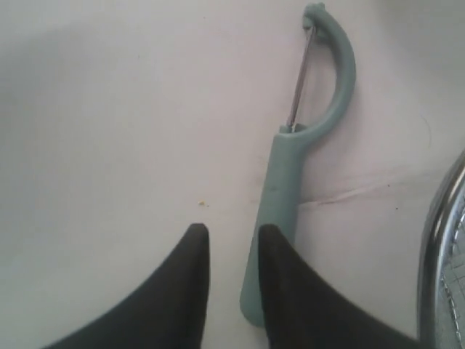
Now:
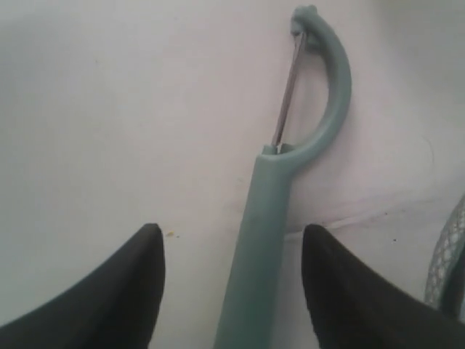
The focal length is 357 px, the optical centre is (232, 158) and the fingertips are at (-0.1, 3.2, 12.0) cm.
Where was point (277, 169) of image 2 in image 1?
[292, 145]
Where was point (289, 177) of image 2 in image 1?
[302, 153]
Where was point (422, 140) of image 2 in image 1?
[420, 121]
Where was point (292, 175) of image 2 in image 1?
[305, 151]
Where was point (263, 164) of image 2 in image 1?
[279, 142]
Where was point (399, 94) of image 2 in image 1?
[400, 80]
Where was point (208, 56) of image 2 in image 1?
[230, 49]
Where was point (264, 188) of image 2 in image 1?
[281, 162]
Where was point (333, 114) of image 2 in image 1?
[340, 98]
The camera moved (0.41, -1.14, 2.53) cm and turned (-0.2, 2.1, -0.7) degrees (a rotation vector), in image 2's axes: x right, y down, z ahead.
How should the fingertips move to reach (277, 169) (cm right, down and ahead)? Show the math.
In image 1: (292, 145)
Lens distortion: small
Corrected for the turn = (292, 145) rotated by (0.2, -2.1, 0.7) degrees = (279, 144)
Shift in y = 144 − 169 = -25 px
Pixels from centre = 144 − 158 = -14 px
Depth = (focal length × move down − pixels from centre × move ahead) / shift = (357 × (-1.14) − (-14) × 2.53) / (-25) = (-406.98 − (-35.42)) / (-25) = -371.56 / (-25) = 14.9 cm
Right of the camera = (x − centre x) × depth / focal length = (277 − 232) × 14.9 / 357 = 1.9 cm
Down from the camera = (y − centre y) × depth / focal length = (169 − 158) × 14.9 / 357 = 0.5 cm
From the fingertips = (right, down, depth) − fingertips = (1.9, 0.5, 14.9) − (-0.1, 3.2, 12.0) = (2.0, -2.7, 2.9) cm
Would closing now pinch that exact spot? no
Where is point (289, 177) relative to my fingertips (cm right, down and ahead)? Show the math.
In image 1: (302, 153)
Lens distortion: small
Corrected for the turn = (302, 153) rotated by (0.2, -2.1, 0.7) degrees = (289, 153)
Shift in y = 153 − 177 = -24 px
Pixels from centre = 153 − 158 = -5 px
Depth = (focal length × move down − pixels from centre × move ahead) / shift = (357 × (-1.14) − (-5) × 2.53) / (-24) = (-406.98 − (-12.65)) / (-24) = -394.33 / (-24) = 16.4 cm
Right of the camera = (x − centre x) × depth / focal length = (289 − 232) × 16.4 / 357 = 2.6 cm
Down from the camera = (y − centre y) × depth / focal length = (177 − 158) × 16.4 / 357 = 0.9 cm
From the fingertips = (right, down, depth) − fingertips = (2.6, 0.9, 16.4) − (-0.1, 3.2, 12.0) = (2.7, -2.3, 4.4) cm
Would closing now pinch that exact spot? no
